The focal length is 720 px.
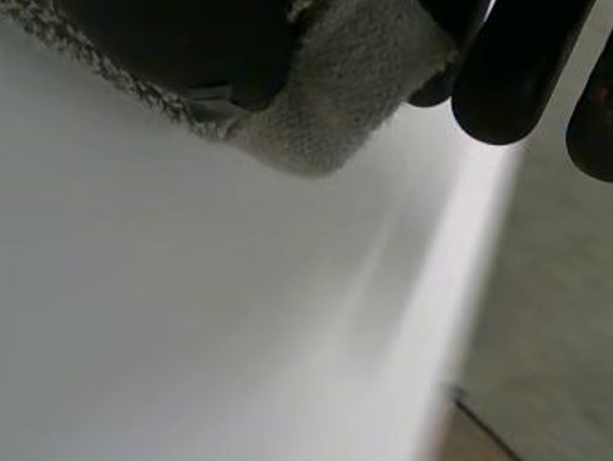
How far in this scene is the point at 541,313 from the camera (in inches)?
37.81

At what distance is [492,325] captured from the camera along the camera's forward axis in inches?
40.06

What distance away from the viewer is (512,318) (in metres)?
0.992

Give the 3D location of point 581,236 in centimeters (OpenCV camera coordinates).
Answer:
(33.4, 0.9, 84.2)

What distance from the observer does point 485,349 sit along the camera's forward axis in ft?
3.479

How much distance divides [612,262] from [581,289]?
66 millimetres

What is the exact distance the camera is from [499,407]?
114.8 cm

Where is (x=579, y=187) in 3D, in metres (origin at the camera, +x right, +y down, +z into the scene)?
(0.315, -0.048, 0.797)

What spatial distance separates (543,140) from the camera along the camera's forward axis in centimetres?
77.5

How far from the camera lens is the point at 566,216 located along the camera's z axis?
83.1 cm

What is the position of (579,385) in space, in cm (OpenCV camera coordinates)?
(40.1, 22.9, 103.5)

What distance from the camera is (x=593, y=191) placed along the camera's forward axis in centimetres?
79.2

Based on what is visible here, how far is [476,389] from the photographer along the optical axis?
3.729 ft
